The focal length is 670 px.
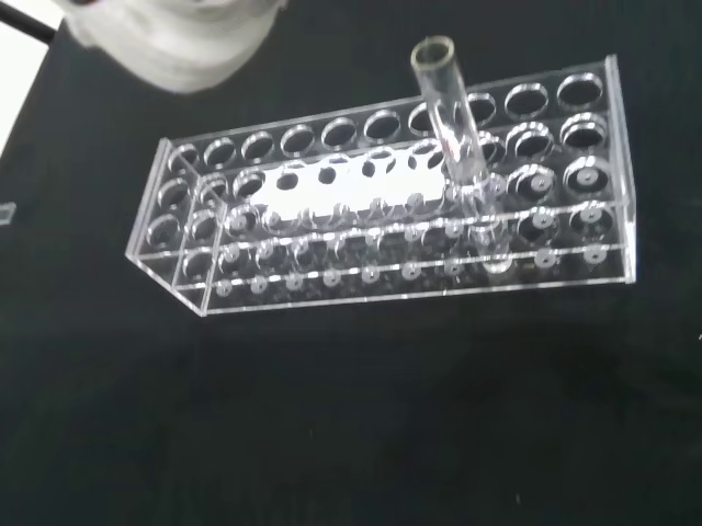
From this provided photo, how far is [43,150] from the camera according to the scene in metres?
0.548

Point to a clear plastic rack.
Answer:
(384, 209)

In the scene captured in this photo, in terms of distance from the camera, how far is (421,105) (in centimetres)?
33.7

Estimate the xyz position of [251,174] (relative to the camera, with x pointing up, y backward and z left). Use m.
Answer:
(0.048, -0.359, 0.055)

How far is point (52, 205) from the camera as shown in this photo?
508mm

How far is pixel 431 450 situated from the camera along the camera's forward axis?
319 millimetres

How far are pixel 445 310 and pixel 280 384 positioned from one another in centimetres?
9.8

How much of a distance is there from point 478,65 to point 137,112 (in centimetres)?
26.9

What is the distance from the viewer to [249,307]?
0.396m

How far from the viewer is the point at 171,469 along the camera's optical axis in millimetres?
361

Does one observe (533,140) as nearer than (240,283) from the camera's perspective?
Yes

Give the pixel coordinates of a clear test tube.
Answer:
[452, 123]

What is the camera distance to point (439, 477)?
1.022ft

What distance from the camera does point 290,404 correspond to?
1.167ft

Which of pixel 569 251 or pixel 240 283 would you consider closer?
pixel 569 251

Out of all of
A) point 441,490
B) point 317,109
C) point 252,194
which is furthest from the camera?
point 317,109

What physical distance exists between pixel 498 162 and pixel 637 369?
11.4cm

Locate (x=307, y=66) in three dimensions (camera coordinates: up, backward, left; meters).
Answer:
(0.145, -0.490, 0.034)

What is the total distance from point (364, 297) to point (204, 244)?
3.62 inches
